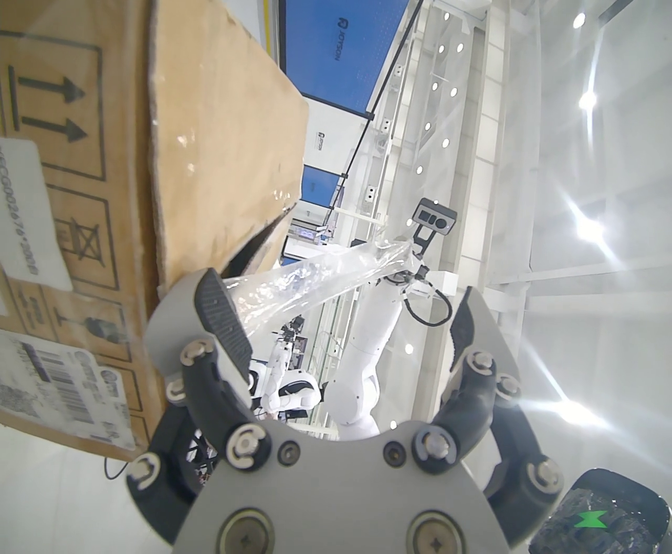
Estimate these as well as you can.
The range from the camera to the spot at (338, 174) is 14 ft.
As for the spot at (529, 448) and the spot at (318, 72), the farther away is the spot at (318, 72).
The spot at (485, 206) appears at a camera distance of 25 ft.
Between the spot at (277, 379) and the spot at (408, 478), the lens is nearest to the spot at (408, 478).
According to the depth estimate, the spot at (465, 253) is 24 ft from the camera.
